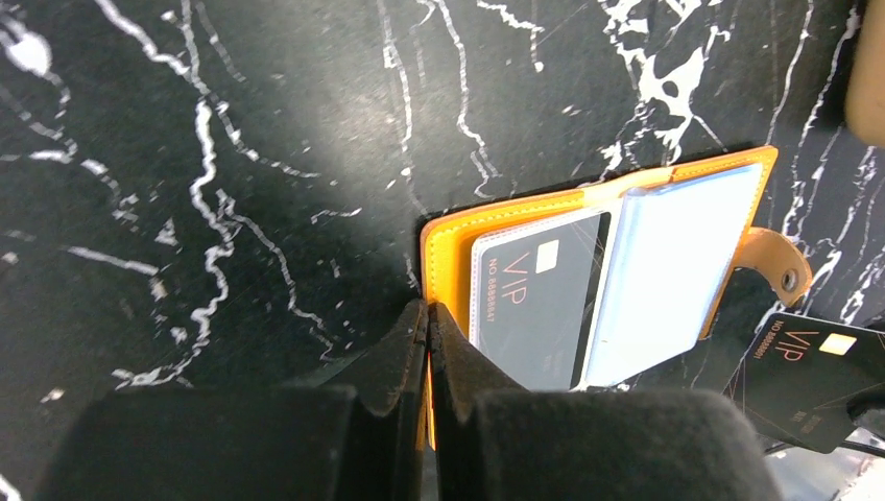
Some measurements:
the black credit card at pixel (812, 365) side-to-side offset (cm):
right 16.3
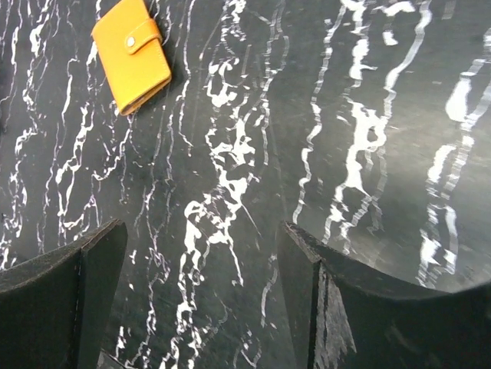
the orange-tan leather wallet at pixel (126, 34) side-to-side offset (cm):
left 8.2
